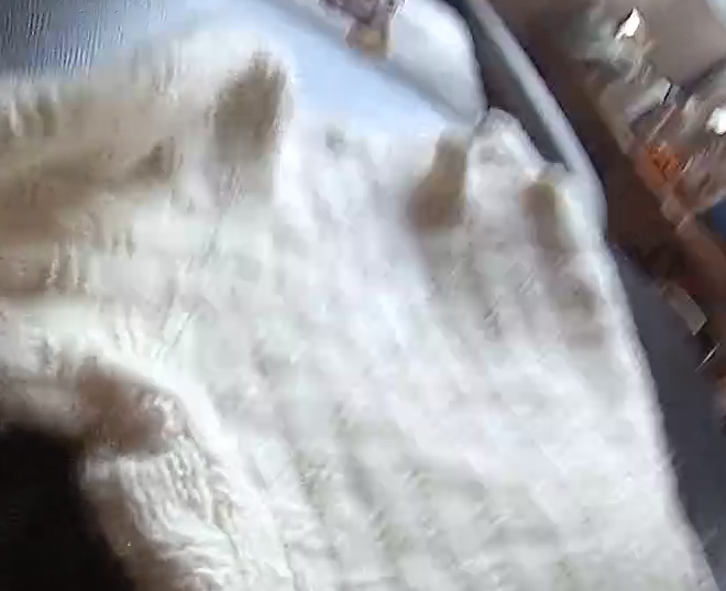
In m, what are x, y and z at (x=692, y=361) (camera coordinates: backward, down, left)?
(-0.711, 0.053, -0.376)

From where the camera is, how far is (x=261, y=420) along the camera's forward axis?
158mm

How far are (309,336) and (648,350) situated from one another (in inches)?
18.17

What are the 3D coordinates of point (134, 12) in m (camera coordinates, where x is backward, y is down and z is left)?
(-0.274, -0.131, 0.093)

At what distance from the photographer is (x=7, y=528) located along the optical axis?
124mm

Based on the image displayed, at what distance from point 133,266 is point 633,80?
4.456 feet

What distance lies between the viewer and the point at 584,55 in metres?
1.300

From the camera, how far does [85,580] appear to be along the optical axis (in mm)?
128

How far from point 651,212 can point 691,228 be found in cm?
21.2

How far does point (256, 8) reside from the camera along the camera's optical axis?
36.5 cm

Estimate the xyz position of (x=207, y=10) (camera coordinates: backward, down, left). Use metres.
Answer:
(-0.322, -0.150, 0.071)

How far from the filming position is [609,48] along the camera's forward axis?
1281 mm

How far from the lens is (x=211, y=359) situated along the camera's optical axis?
0.160 m

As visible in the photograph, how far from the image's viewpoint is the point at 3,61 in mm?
202

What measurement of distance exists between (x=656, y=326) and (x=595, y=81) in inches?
32.79

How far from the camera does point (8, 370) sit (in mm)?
120

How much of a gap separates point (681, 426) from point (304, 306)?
458mm
